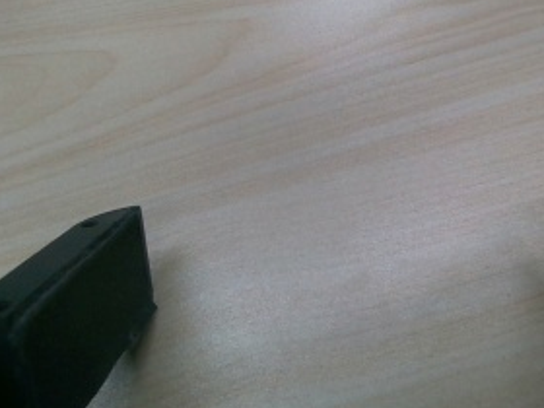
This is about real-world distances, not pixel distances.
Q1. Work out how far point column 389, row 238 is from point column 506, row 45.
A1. about 78 mm

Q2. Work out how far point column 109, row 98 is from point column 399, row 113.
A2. about 84 mm

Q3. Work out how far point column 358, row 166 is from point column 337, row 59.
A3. about 38 mm

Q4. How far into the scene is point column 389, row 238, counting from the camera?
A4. about 103 mm

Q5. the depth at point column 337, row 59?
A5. about 127 mm

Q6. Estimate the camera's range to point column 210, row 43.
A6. about 132 mm

